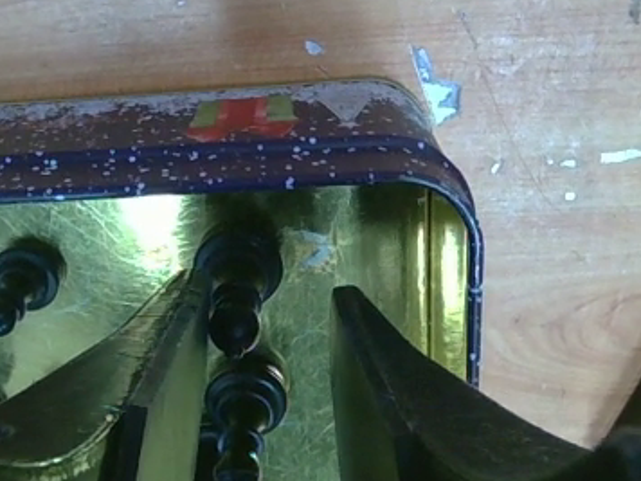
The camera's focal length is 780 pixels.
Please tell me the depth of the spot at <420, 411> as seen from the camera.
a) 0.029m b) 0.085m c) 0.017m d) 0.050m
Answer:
b
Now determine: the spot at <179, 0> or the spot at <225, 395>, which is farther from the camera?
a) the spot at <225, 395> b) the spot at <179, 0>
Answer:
a
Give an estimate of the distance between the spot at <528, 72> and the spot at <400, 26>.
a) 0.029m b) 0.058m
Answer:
a
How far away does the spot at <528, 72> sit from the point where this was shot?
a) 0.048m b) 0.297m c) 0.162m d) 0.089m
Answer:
c
